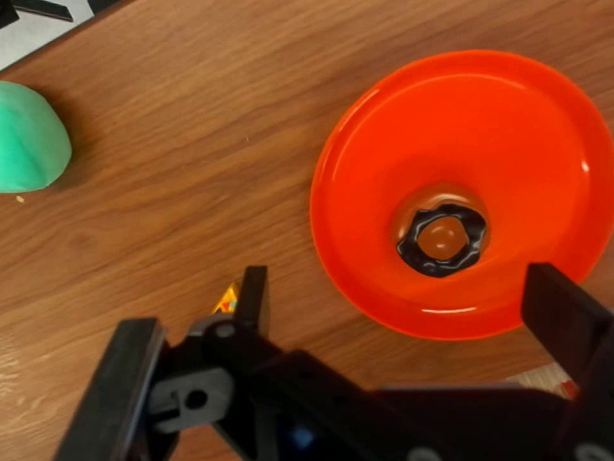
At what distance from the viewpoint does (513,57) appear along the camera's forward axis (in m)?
0.27

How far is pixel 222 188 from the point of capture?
0.32m

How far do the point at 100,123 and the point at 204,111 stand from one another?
7.1 cm

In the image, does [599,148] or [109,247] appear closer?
[599,148]

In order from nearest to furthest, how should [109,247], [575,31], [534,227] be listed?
[575,31], [534,227], [109,247]

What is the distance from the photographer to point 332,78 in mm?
291

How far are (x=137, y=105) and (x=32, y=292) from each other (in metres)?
0.17

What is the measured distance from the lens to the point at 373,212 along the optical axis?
1.034ft

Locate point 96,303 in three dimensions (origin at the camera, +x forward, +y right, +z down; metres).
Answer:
(0.355, -0.158, 0.055)

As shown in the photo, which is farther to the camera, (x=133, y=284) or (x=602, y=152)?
(x=133, y=284)

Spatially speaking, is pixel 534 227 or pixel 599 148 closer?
pixel 599 148

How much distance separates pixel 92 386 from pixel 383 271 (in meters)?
0.25

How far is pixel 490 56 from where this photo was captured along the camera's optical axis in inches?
10.57

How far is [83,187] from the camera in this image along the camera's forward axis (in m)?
0.33

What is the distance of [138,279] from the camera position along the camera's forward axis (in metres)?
0.35

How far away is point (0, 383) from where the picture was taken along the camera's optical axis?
0.39 m

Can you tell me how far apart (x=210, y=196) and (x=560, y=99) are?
0.23 m

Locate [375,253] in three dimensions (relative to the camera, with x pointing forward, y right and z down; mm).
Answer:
(323, 48, 16)

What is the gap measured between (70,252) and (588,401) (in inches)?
13.48

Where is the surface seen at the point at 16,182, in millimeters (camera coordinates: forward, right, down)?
(276, -169, -28)

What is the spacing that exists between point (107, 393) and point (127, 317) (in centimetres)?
28.2

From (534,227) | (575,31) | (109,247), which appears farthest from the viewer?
(109,247)

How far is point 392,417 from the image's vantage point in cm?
7.8
